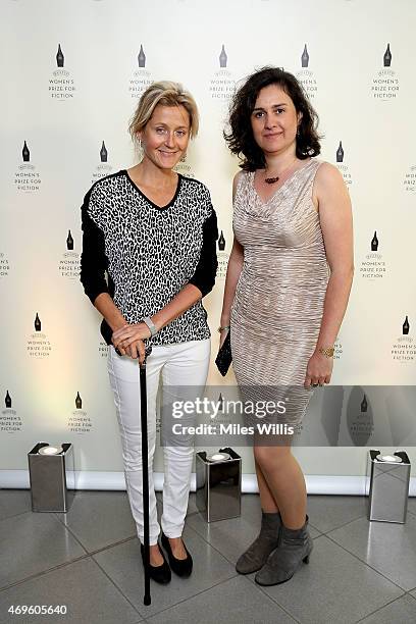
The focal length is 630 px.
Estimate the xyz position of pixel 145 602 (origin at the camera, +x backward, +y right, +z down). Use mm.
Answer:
(-1958, -195, 901)

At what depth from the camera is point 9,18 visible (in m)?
2.28

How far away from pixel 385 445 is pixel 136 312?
1.37 m

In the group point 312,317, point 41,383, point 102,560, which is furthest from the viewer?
point 41,383

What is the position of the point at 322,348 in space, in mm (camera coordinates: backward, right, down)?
(-1802, 328, 104)

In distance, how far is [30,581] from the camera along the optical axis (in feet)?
6.81

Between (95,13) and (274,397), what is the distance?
1508 mm

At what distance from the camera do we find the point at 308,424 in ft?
8.71

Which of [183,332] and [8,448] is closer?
[183,332]

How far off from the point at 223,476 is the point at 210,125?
1345 millimetres

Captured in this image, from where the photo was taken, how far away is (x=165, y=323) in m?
1.85

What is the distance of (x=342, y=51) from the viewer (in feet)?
7.50

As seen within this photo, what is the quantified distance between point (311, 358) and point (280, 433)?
27 cm

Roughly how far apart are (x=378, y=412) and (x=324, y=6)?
1.58 meters

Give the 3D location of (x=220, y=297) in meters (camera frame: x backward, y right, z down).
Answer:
(-2.54, 0.05, -0.06)

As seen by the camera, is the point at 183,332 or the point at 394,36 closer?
the point at 183,332

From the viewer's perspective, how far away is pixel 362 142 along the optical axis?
236 centimetres

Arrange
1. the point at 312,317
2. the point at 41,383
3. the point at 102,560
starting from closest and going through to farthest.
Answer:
1. the point at 312,317
2. the point at 102,560
3. the point at 41,383

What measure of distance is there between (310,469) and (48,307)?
130 centimetres

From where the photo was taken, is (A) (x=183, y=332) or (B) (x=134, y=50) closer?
(A) (x=183, y=332)

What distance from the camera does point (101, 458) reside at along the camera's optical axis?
8.91 ft

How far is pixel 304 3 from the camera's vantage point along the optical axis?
7.38ft

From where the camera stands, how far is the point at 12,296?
2543 mm
